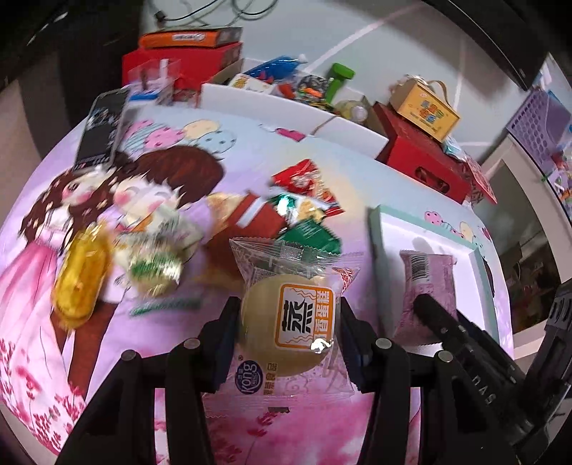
What's the distance to the surface at (289,367) from the camera position? Use a full sentence.
The camera sees the surface at (289,367) at a depth of 0.088 m.

Report the depth value at the surface at (397,399). Use a full sentence.
Along the camera's viewing axis, the surface at (397,399) is 0.047 m out.

From the camera's point of view, which is nearer: the surface at (314,79) or the surface at (257,87)? Use a full sentence.
Of the surface at (314,79) and the surface at (257,87), the lower depth value goes to the surface at (257,87).

At what distance from the camera does the surface at (178,124) appear? Use a full sentence.
The camera's distance to the surface at (178,124) comes out to 0.298 m.

